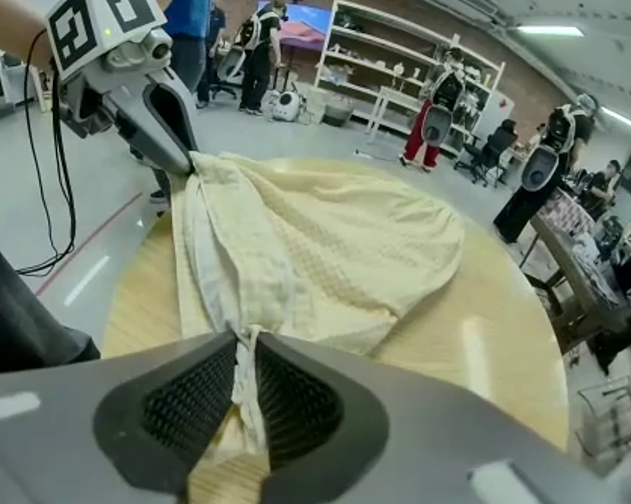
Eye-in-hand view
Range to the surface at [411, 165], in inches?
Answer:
roughly 115.7in
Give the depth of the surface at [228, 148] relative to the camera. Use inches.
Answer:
roughly 72.5in
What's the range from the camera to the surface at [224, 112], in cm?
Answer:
roughly 252.3cm
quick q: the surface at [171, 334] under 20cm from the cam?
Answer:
yes
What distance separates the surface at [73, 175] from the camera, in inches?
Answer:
roughly 39.0in
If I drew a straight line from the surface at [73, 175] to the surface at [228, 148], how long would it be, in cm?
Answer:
roughly 135.6cm
